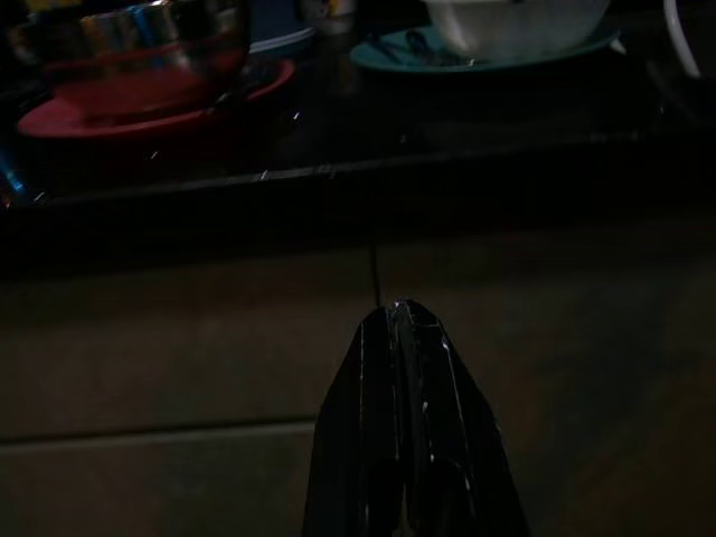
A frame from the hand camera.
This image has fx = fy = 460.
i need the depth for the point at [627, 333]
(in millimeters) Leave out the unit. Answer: 346
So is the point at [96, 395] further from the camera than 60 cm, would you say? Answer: No
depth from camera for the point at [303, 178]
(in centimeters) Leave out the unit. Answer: 24.6
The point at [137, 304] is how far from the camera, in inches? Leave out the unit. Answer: 12.7
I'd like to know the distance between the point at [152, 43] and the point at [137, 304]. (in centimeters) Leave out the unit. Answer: 17.8
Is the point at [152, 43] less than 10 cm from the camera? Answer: No
